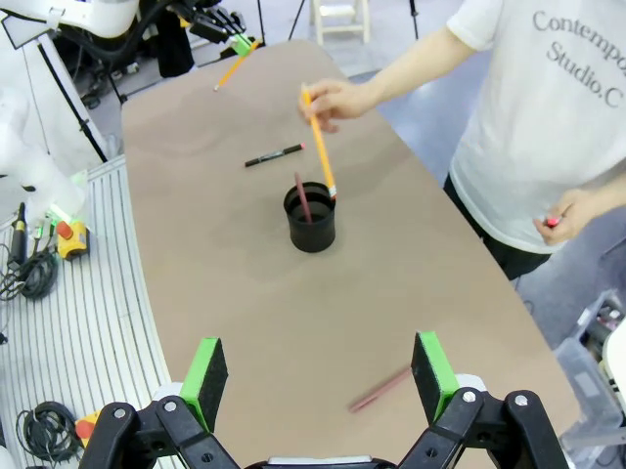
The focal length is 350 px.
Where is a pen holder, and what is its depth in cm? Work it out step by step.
Position in the image: (314, 236)
Edges: (304, 183), (319, 250)
Apparent span = sqrt((319 - 304)**2 + (250 - 183)**2) = 69 px
Real span ~ 11.9 cm
Distance from the camera = focal length * real span / apparent span = 350 * 11.9 / 69 = 60.4 cm
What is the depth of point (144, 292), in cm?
74.9
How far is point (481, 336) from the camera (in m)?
0.531
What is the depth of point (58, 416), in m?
0.582
